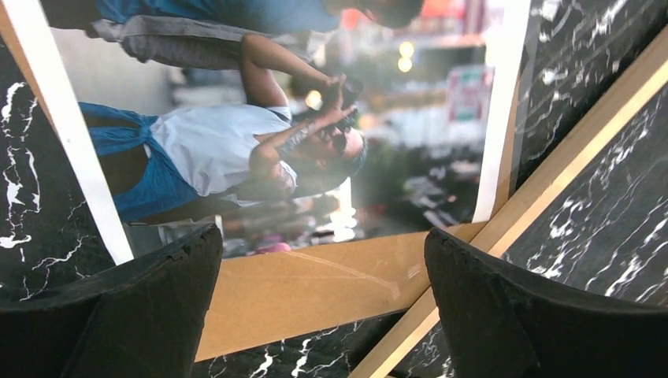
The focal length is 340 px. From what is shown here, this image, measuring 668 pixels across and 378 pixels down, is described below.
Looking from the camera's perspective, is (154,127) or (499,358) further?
(154,127)

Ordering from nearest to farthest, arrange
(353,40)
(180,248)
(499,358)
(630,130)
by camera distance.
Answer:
(499,358), (180,248), (353,40), (630,130)

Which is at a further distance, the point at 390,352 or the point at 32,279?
the point at 390,352

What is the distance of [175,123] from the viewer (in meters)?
0.211

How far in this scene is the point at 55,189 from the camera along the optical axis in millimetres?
217

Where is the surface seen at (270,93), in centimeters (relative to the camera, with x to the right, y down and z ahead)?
(-3.6, -6.2, 21.4)

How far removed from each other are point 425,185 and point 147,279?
0.216m

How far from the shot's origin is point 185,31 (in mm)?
191

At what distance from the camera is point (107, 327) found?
72mm

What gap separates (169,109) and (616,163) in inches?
14.28

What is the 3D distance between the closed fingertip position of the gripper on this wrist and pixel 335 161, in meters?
0.101

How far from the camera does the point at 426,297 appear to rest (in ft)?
1.017

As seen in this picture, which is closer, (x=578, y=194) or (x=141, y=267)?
(x=141, y=267)

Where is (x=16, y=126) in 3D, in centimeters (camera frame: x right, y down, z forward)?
(-18.3, -3.9, 19.8)

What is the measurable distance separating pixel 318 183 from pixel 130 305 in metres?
0.174

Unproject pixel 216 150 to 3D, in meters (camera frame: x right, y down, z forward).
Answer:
(-0.073, -0.028, 0.223)

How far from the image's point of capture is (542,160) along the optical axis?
0.282m

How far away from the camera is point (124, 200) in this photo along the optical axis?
225mm

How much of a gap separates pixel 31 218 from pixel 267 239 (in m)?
0.156

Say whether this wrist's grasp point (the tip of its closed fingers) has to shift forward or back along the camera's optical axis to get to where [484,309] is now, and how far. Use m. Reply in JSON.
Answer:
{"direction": "back", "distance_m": 0.055}

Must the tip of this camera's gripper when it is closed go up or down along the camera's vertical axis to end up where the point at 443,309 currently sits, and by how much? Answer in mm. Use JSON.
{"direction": "down", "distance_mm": 26}

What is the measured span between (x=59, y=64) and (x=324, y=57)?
0.150m

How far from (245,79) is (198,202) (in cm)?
9.0

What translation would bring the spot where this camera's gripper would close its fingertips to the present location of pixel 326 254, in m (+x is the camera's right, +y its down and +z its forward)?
(0.001, 0.033, 0.126)

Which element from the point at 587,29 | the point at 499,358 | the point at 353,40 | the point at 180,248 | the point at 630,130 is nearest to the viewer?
the point at 499,358

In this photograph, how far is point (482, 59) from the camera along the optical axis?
9.01 inches

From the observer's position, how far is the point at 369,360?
32.9 cm
